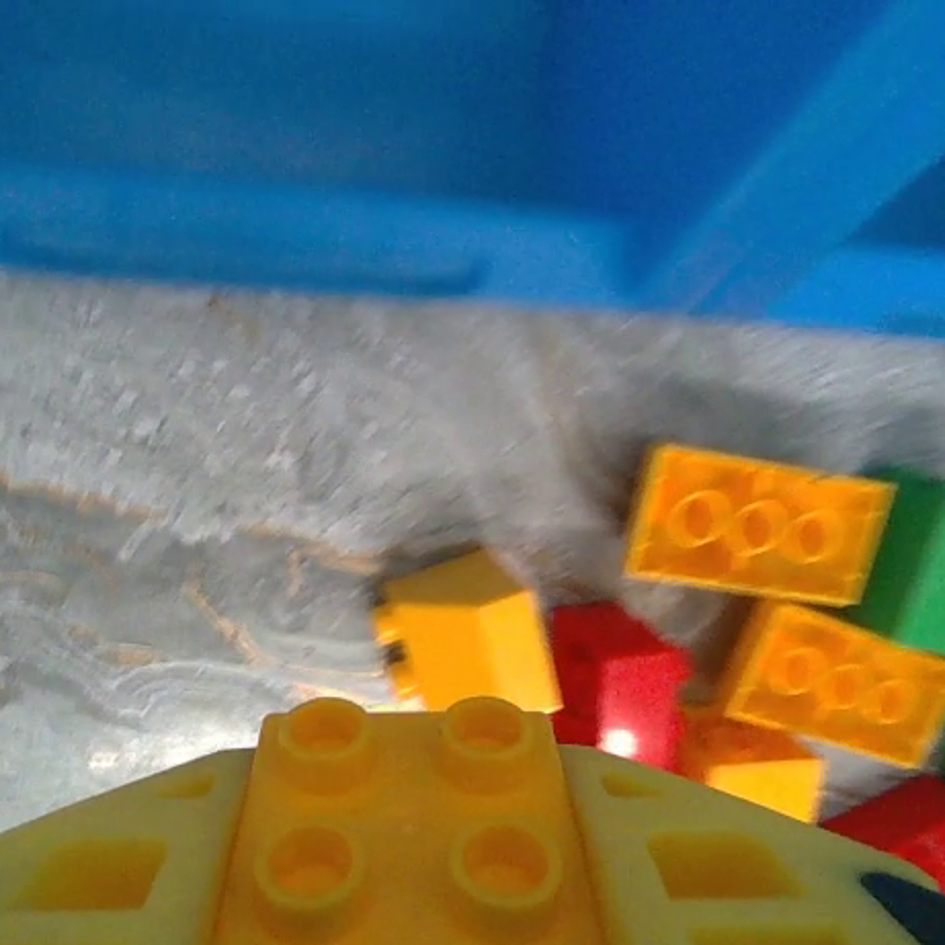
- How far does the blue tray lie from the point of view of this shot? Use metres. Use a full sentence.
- Relative to the camera, the blue tray sits at a depth of 0.106 metres.
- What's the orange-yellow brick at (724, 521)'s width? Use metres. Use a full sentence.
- The true width of the orange-yellow brick at (724, 521) is 0.033 metres.
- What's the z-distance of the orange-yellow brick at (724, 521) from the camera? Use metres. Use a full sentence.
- In camera coordinates, the orange-yellow brick at (724, 521) has a depth of 0.193 metres.
